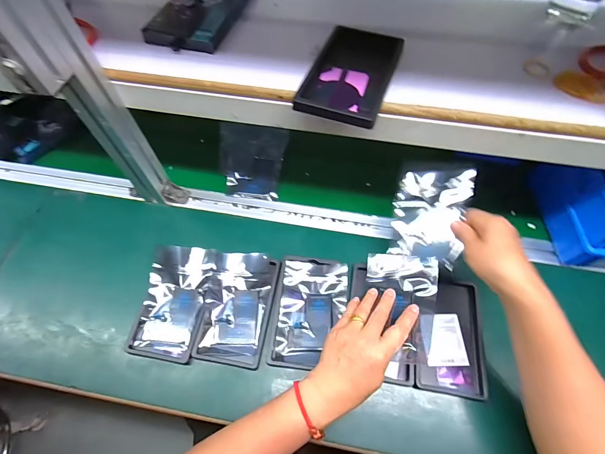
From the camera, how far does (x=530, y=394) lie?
343mm

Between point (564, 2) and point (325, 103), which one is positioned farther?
point (564, 2)

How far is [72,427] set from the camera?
3.398ft

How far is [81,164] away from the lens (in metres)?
0.629

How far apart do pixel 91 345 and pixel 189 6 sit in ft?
1.585

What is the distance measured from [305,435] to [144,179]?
424 mm

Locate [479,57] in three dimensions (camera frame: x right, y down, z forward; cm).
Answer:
(29.1, -28.0, 51.5)

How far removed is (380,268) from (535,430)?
24.0 cm

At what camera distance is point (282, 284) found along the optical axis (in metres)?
0.476

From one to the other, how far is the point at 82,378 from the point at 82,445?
937 millimetres

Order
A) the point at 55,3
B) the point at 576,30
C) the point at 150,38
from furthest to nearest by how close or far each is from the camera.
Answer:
the point at 576,30, the point at 150,38, the point at 55,3

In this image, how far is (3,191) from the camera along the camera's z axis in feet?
1.822

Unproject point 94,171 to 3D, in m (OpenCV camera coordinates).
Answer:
(-0.424, -0.113, 0.637)

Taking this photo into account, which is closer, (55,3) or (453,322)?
(55,3)

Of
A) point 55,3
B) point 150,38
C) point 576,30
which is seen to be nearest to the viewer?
point 55,3

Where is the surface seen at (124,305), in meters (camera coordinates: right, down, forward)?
(-0.263, 0.115, 0.462)

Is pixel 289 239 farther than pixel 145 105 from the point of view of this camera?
Yes

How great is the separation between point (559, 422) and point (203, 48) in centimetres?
57.7

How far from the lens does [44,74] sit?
31.3cm

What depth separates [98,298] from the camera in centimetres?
47.3

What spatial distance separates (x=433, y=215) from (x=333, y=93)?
0.216 metres

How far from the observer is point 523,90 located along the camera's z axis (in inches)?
18.65

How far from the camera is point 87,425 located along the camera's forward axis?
1.063 metres
